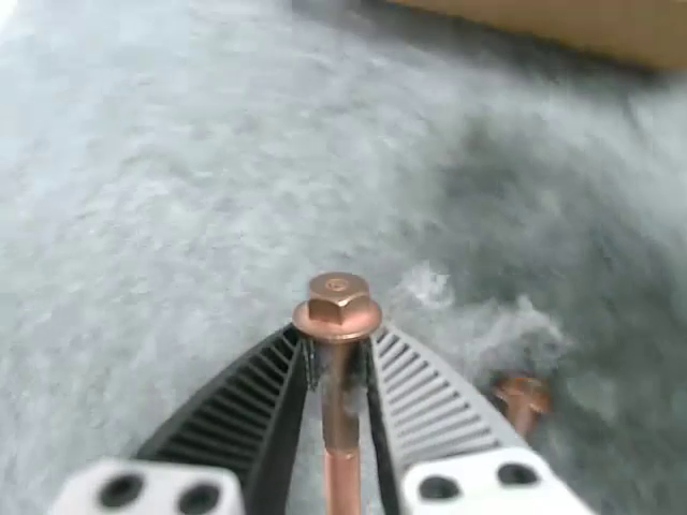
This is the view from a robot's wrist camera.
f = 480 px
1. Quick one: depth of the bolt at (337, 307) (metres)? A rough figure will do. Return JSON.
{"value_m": 0.11}
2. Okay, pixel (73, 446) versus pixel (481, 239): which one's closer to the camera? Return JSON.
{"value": "pixel (481, 239)"}
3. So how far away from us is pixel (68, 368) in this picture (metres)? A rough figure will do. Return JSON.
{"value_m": 0.24}
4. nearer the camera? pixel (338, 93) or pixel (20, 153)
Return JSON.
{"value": "pixel (338, 93)"}
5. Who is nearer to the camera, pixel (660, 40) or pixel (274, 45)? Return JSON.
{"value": "pixel (660, 40)"}
